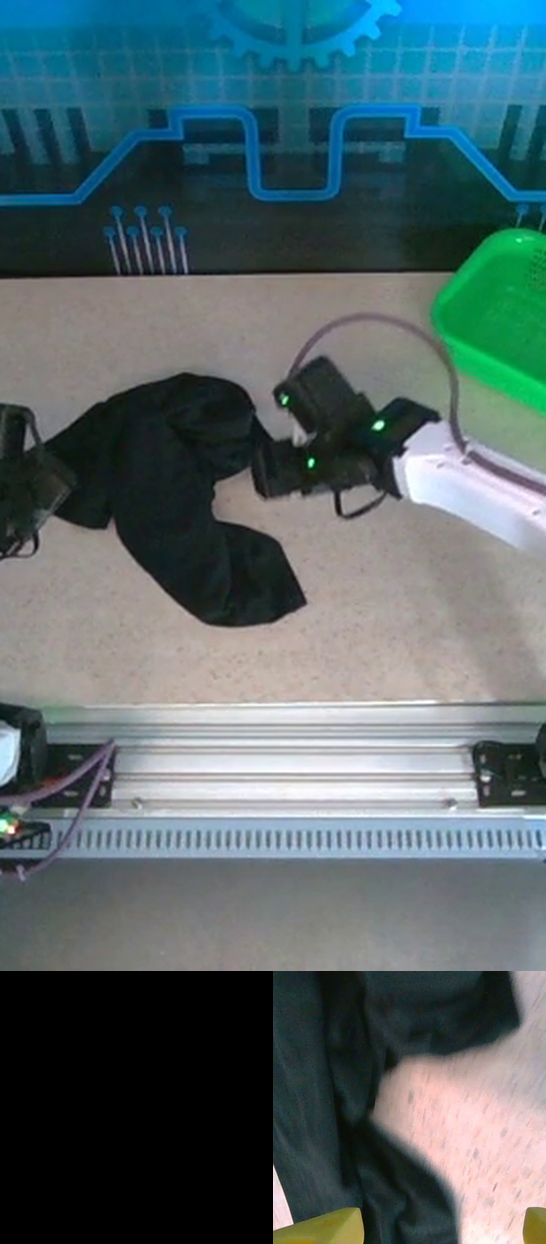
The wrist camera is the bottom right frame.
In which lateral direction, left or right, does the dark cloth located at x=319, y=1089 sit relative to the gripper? Hmm, left.
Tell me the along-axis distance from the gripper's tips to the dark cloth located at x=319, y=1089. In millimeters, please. 112 mm along the approach axis.
